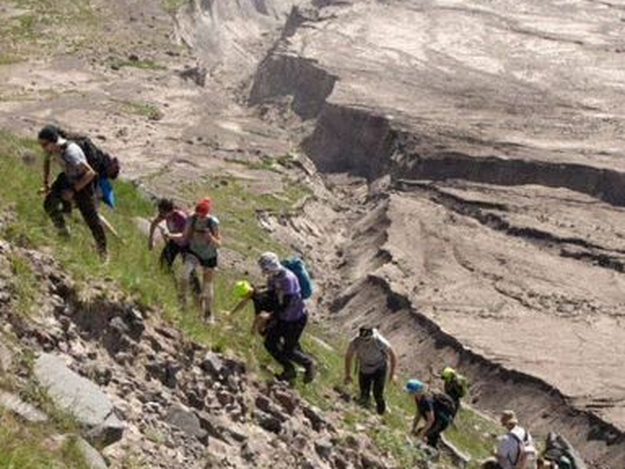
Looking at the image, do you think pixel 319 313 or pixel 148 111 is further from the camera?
pixel 148 111

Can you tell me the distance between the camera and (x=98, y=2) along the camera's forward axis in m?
61.9

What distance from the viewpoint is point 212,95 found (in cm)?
4996

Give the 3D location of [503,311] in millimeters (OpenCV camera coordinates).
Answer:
(5650, 2283, 31997)

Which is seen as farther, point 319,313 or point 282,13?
point 282,13

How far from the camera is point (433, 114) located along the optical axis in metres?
47.4

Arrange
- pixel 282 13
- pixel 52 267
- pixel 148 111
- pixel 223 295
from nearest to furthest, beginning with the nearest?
pixel 52 267 < pixel 223 295 < pixel 148 111 < pixel 282 13

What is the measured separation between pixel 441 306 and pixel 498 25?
34259mm

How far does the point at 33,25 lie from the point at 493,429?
1539 inches

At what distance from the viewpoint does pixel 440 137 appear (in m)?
44.1

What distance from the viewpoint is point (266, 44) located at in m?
71.1

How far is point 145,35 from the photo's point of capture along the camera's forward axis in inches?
2240

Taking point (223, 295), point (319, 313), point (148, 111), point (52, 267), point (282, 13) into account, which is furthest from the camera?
point (282, 13)

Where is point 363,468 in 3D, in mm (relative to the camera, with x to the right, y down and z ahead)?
(611, 2782, 12923)

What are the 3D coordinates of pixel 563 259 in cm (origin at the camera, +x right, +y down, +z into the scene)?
(829, 83, 3570)

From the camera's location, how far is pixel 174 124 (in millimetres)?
43921

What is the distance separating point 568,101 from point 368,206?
42.5 feet

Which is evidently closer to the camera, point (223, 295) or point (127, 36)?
point (223, 295)

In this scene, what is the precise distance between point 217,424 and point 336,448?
178 cm

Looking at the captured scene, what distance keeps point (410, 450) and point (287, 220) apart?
23400mm

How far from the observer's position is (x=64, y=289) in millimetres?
12086

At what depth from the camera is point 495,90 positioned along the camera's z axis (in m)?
50.8

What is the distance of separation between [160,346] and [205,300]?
172 cm
